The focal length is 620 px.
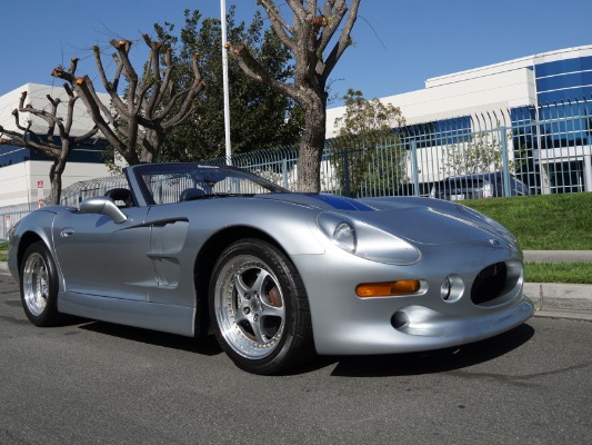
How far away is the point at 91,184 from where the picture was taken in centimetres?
1753

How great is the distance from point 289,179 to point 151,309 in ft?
36.0

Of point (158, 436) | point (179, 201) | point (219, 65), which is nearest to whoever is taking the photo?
point (158, 436)

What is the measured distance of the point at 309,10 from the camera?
1091 cm

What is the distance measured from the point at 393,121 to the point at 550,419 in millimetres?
44128

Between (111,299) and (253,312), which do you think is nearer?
(253,312)

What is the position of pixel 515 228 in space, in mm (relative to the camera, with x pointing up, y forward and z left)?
(-108, 10958, -3880)

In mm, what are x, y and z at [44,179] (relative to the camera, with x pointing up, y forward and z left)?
(2829, 40473, 16601)

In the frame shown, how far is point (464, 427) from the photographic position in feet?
8.90

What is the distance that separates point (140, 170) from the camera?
190 inches

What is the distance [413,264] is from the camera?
3.26 meters

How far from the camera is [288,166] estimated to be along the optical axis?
592 inches

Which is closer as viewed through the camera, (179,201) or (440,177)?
(179,201)

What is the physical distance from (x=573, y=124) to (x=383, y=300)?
1036 cm

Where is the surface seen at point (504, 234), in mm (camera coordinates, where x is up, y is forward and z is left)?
(-77, 4093, -1376)

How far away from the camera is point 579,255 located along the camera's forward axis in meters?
8.54

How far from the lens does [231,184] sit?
16.7 feet

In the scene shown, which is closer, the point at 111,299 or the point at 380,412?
the point at 380,412

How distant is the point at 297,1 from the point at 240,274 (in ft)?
27.5

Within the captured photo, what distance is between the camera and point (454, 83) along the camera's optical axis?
5098 centimetres

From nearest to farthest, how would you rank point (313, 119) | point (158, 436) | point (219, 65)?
point (158, 436) → point (313, 119) → point (219, 65)

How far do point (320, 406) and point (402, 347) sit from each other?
0.52m

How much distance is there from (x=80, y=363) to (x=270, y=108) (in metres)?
21.2
